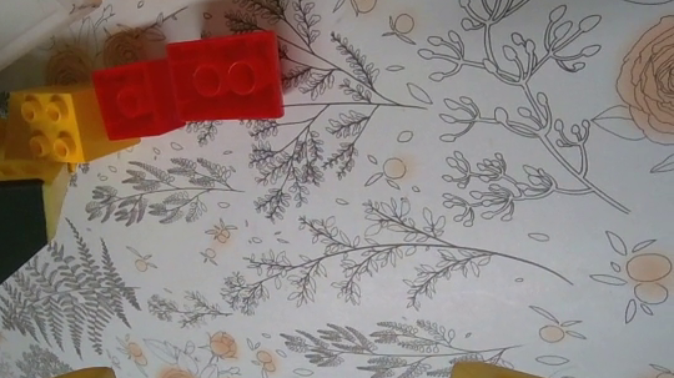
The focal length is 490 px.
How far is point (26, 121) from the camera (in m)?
0.223
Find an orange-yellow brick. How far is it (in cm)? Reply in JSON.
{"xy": [56, 126], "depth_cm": 21.8}
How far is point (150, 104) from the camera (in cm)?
21.1
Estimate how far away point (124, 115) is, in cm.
21.9
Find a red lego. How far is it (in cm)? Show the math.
Location: (226, 77)
Edges: (221, 38), (229, 118)
Size in the image = √((229 - 221)² + (118 - 38)²) = 80 px
True size ≈ 3.1 cm
Distance = focal length × true size / size in the image = 490 × 3.1 / 80 = 19.0 cm
